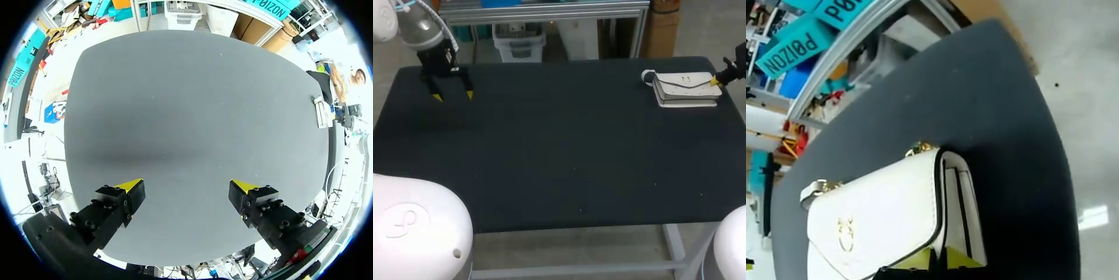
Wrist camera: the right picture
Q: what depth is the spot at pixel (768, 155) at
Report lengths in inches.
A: About 51.2 in from the camera.
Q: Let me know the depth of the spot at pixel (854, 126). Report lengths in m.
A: It's about 0.289 m away.
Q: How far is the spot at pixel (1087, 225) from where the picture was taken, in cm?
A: About 54.4 cm.
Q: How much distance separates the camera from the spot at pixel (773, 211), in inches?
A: Estimated at 27.9 in.
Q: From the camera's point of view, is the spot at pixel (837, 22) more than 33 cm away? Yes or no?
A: yes
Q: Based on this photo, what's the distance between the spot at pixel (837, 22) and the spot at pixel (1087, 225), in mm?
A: Straight line: 1230 mm.
